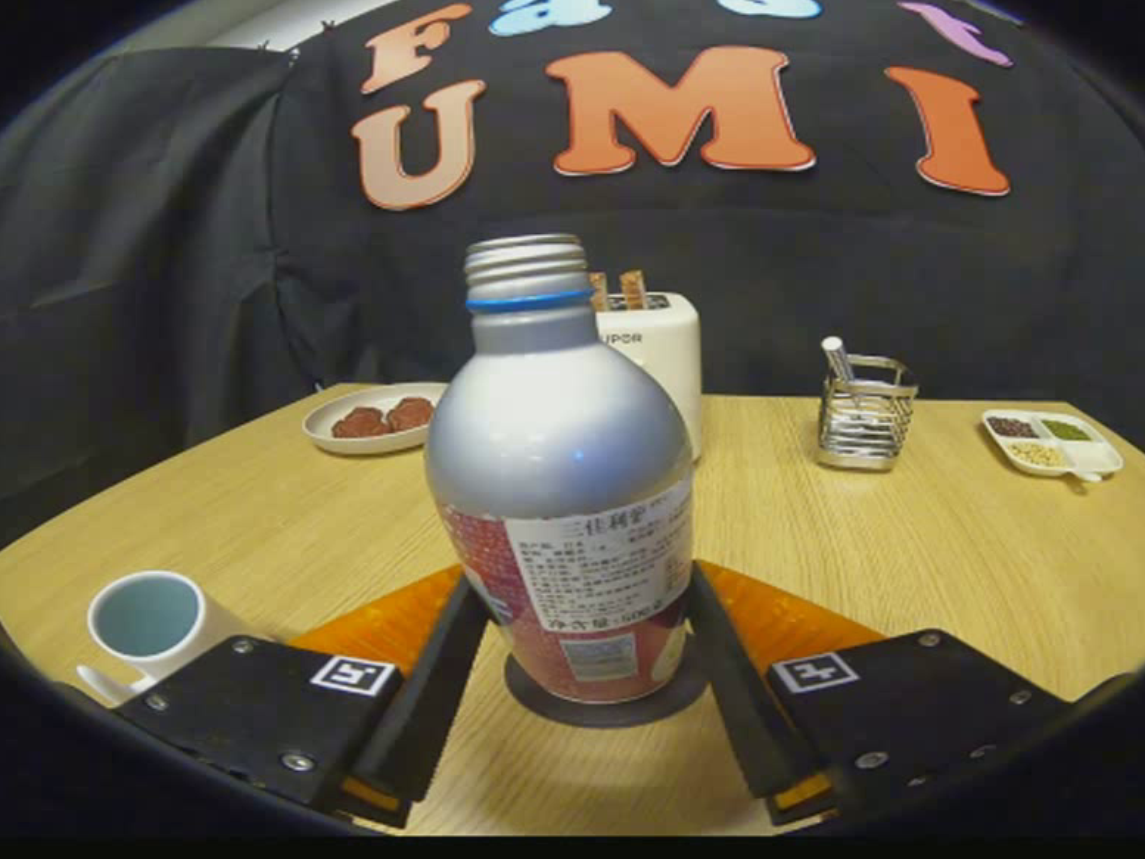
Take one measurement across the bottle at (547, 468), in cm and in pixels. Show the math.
Real span ≈ 6.1 cm
Opposite edges: (426, 468), (691, 468)
Apparent span = 691 - 426 = 265 px
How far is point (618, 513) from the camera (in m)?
0.10
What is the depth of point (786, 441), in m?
0.43
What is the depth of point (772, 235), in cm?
57.7
